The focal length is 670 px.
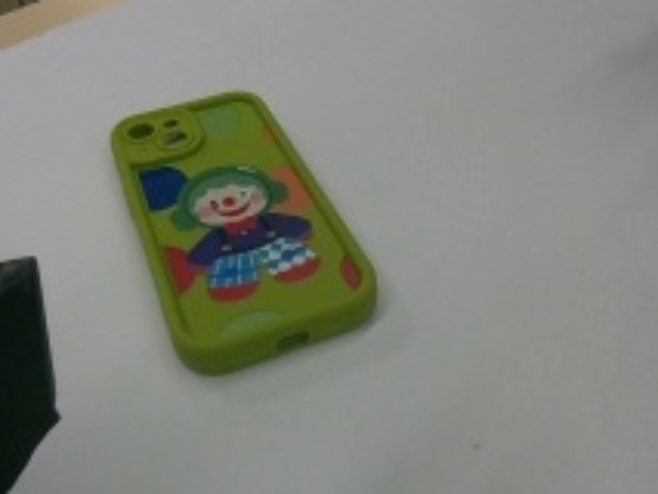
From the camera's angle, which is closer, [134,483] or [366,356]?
[134,483]

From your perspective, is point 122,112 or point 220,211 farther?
point 122,112

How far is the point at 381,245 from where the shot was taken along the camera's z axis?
0.290 meters

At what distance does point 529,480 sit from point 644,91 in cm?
23.6

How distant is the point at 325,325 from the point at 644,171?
0.574ft

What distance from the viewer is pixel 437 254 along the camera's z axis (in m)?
0.285

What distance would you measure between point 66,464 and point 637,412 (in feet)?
0.616

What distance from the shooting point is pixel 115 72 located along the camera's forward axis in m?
0.395

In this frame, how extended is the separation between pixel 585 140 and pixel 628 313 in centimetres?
10.8

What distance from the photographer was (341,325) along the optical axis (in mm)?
249

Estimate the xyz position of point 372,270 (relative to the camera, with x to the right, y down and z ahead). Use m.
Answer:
(0.016, 0.009, 0.254)

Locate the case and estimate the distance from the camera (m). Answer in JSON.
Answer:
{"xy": [239, 233], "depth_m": 0.273}

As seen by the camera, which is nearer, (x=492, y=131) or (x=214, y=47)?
(x=492, y=131)

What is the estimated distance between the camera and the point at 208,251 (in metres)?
0.265

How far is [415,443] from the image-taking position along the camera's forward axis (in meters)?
0.221

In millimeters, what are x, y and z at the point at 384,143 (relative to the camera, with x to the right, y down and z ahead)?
(28, -53, 339)

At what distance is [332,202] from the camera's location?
11.20 inches

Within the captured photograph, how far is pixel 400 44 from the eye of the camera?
40.2 cm
